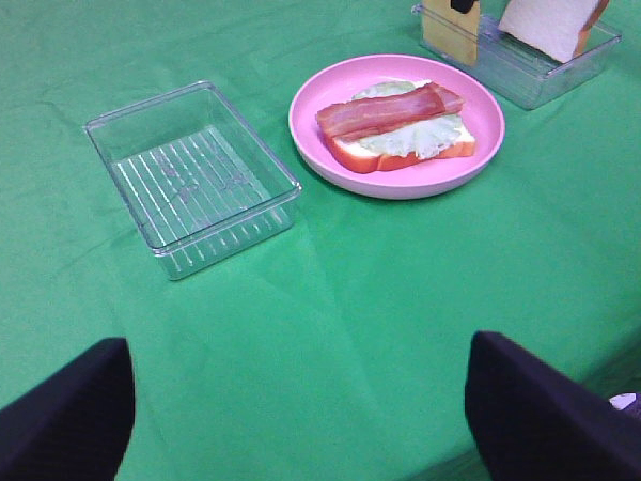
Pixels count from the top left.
(1) Along the gripper's pointing direction, would the empty tray seen at (189, 182) lie beyond a 30 inches advance?
Solution: no
(2) How much do the fingers need to go left or right to get in line with the empty tray seen at (189, 182)? I need it in inches. Use signs: + is left.
Solution: 4.0
